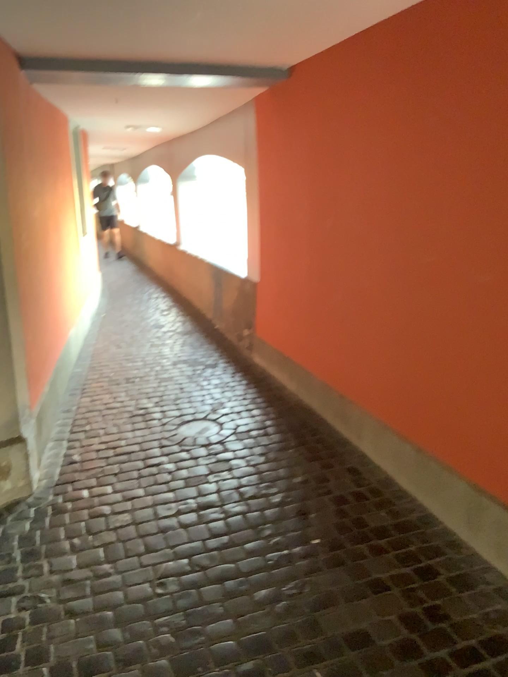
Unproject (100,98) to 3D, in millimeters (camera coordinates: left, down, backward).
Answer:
(1098, -1696, -4035)

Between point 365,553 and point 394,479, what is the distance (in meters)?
0.58

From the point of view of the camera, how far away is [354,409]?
3.18m

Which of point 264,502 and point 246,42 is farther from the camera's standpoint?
point 246,42

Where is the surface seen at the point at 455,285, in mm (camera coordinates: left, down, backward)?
(-790, -201, -2244)

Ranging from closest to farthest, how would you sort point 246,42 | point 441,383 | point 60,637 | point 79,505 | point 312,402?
point 60,637, point 441,383, point 79,505, point 246,42, point 312,402

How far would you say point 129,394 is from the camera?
3.84m

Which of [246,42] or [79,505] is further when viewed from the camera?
[246,42]

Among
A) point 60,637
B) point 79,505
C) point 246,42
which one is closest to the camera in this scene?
point 60,637

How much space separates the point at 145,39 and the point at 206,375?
7.45 feet

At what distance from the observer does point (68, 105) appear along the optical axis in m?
4.35

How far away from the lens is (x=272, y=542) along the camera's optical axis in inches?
90.7

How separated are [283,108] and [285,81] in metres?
0.16

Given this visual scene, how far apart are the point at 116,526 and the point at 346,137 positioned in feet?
7.10

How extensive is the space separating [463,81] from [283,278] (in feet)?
6.70

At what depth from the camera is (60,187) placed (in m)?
4.34

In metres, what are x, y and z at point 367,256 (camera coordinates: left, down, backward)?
(-0.57, -0.40, -2.85)

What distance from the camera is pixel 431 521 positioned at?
7.96 ft

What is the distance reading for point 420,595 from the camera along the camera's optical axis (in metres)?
2.01

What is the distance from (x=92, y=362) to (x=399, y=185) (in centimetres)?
287

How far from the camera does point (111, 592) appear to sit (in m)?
2.04

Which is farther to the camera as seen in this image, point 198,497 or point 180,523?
point 198,497

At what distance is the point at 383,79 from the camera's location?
8.36 feet
